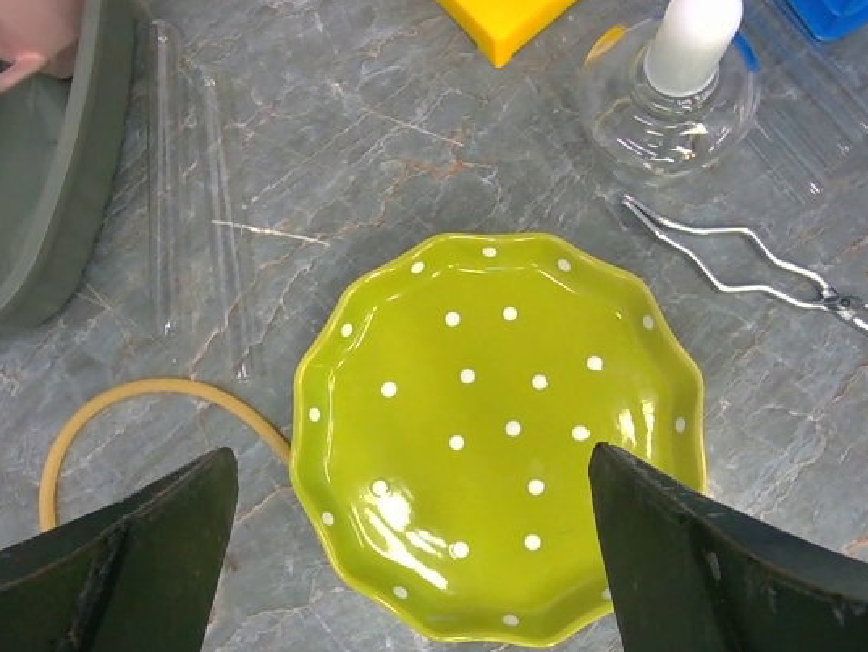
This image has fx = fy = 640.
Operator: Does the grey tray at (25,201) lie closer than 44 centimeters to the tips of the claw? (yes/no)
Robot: yes
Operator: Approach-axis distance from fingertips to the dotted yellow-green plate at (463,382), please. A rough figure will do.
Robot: 12 centimeters
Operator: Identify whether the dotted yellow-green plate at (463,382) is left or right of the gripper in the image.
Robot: right
